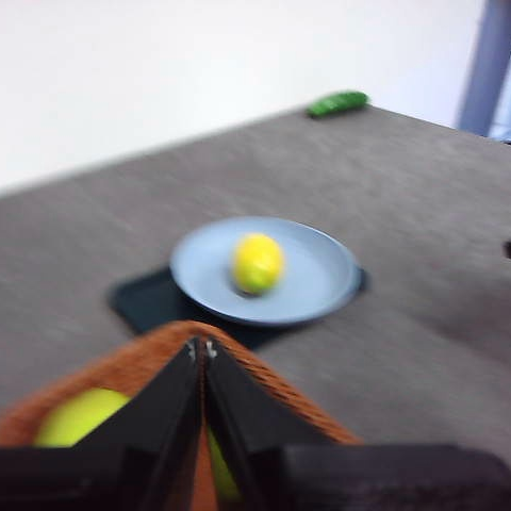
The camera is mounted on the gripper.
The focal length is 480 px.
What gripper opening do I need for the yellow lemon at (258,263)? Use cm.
5.7

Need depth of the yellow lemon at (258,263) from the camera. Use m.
0.513

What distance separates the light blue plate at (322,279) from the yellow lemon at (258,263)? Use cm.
9.2

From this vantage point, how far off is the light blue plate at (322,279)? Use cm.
55.7

